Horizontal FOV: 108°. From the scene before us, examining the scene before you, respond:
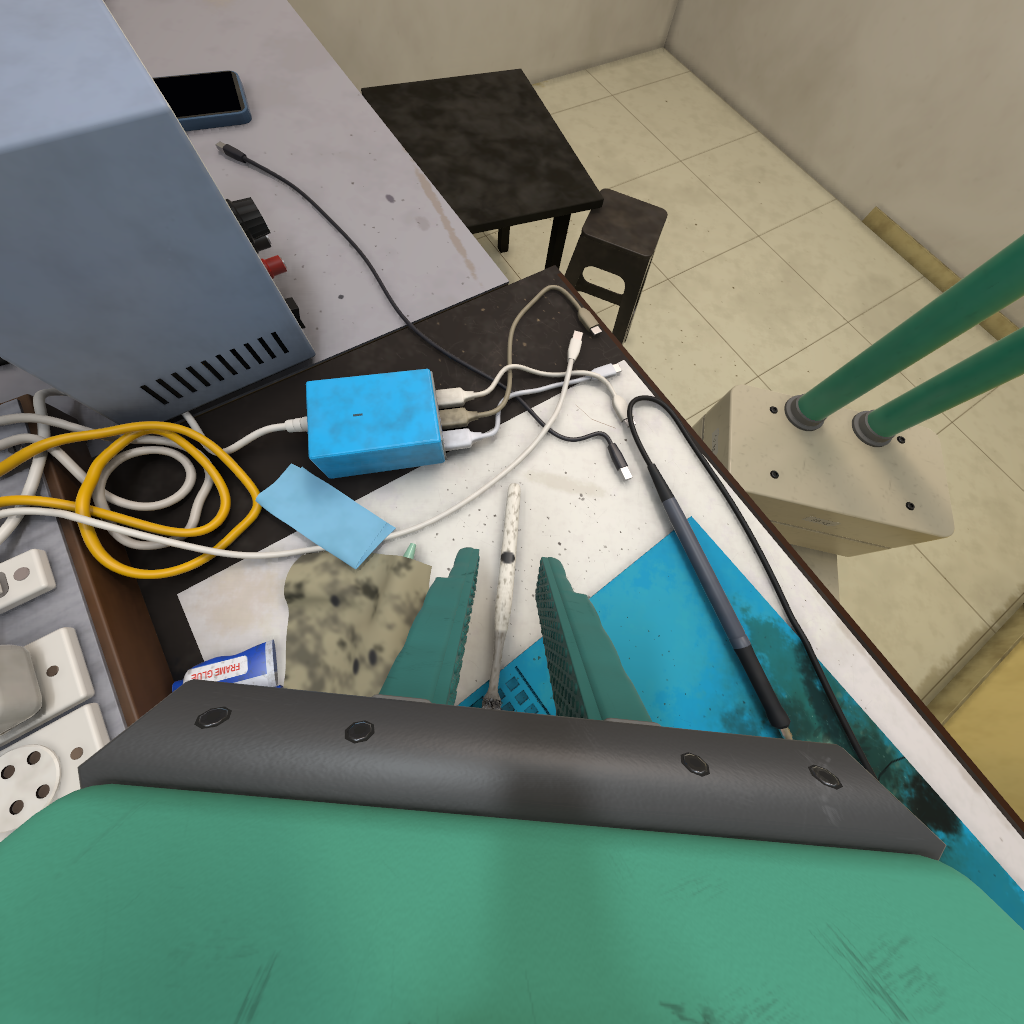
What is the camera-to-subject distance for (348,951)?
0.121 feet

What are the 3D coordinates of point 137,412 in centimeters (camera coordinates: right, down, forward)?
(-25.2, -6.7, 25.1)

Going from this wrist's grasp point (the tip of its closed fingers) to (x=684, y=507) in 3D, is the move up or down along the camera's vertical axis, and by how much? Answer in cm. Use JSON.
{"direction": "up", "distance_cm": 3.7}

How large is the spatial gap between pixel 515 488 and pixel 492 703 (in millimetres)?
142

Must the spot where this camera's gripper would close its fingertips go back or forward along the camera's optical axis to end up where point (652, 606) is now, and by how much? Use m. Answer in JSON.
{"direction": "forward", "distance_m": 0.054}

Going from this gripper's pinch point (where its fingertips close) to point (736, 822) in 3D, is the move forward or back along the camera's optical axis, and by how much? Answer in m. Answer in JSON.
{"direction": "back", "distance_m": 0.149}

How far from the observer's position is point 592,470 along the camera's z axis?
0.953 ft

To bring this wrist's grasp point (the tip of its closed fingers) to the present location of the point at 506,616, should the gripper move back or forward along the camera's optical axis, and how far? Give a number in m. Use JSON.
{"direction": "forward", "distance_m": 0.038}

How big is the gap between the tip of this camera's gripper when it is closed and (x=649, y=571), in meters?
0.118

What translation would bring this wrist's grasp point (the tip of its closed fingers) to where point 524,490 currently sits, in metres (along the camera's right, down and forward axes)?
(0.012, -0.050, 0.075)

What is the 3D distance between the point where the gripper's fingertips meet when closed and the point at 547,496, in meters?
0.093

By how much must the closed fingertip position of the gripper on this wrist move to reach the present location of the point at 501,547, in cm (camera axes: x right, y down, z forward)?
(-0.5, -0.8, 6.1)

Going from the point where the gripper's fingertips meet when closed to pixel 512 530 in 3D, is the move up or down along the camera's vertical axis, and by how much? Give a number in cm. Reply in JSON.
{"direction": "up", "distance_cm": 2.1}

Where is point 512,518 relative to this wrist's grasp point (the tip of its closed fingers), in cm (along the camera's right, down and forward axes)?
(0.3, -2.9, 6.0)

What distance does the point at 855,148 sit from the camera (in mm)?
1513

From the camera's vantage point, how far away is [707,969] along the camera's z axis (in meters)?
0.039

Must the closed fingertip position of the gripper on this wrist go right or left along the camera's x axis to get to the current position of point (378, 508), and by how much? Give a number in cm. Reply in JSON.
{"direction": "left", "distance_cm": 9.3}

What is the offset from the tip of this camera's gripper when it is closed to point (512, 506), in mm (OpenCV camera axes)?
(3, -38, 64)
